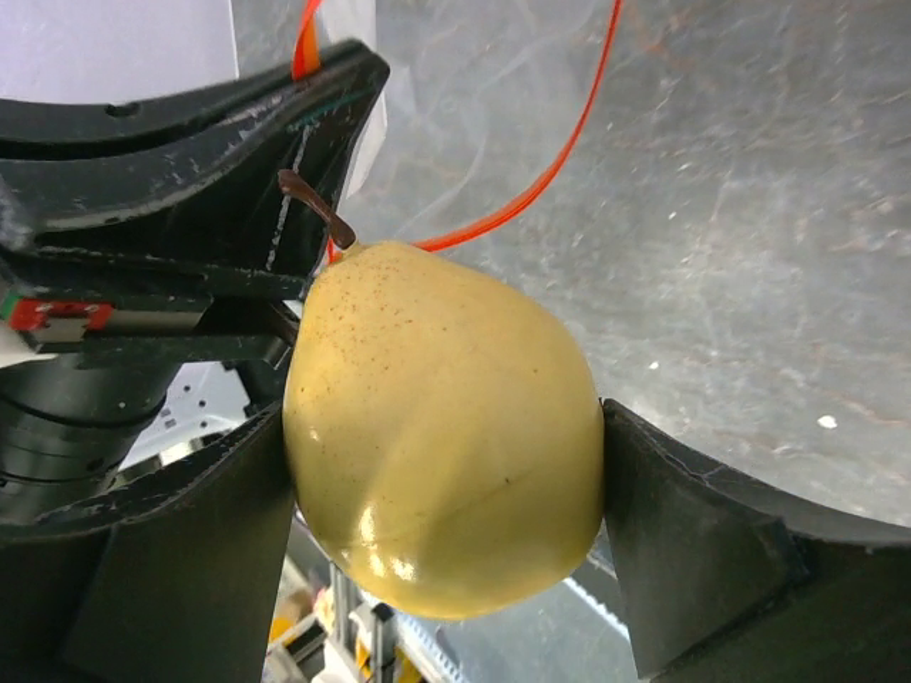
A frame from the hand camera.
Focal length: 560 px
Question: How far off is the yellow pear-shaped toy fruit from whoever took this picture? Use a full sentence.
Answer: The yellow pear-shaped toy fruit lies at roughly 10.3 cm from the camera.

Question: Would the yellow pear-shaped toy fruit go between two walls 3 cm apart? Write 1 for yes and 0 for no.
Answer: 0

